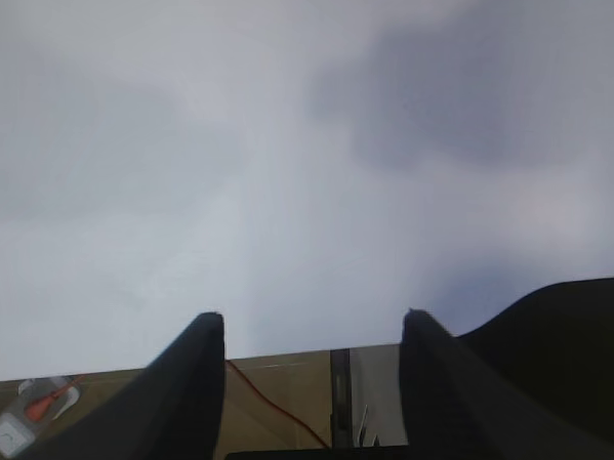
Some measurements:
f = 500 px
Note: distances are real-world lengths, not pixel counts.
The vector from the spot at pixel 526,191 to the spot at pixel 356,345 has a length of 11.1 cm.
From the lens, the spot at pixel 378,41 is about 22.5 cm away.
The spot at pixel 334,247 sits 24.6 cm from the camera.
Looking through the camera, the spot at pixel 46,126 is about 23.3 cm away.
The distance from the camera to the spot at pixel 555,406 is 26.2 cm.
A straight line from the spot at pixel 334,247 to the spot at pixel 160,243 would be 8.5 cm long.
